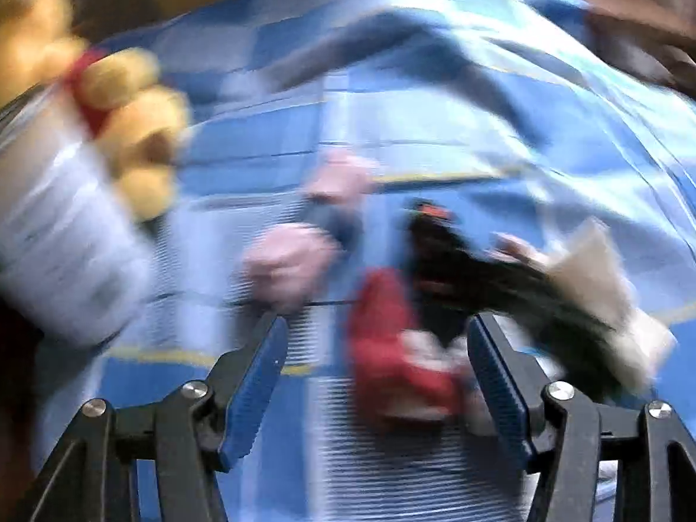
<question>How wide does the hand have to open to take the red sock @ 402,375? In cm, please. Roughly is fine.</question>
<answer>5cm</answer>
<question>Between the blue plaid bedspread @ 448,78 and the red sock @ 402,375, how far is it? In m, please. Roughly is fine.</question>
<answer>0.34m</answer>
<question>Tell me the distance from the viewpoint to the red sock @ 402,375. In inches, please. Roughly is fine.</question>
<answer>6in</answer>
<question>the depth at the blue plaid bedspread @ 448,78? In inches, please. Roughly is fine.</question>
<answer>16in</answer>
